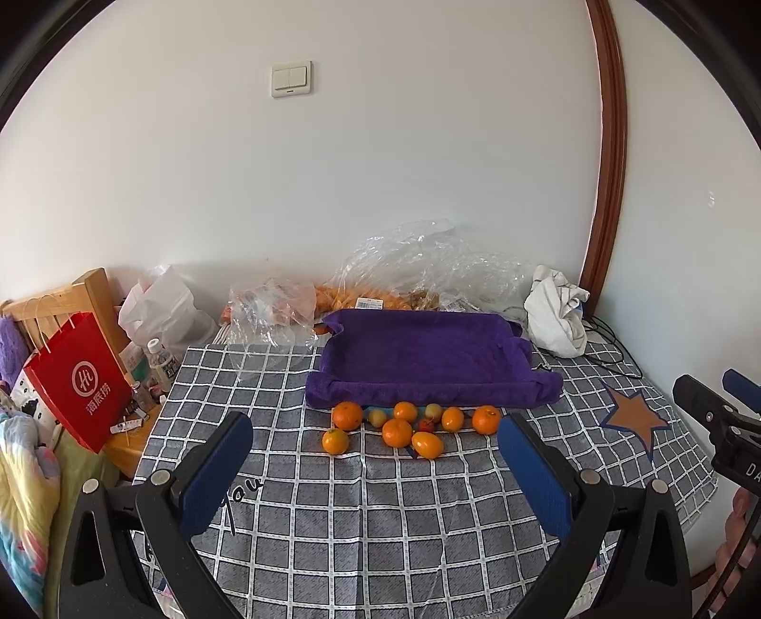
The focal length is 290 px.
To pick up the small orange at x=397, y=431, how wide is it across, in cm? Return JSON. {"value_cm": 3.8}
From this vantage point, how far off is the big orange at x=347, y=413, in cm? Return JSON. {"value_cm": 37.3}
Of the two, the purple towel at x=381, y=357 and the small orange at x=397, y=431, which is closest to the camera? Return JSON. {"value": "small orange"}
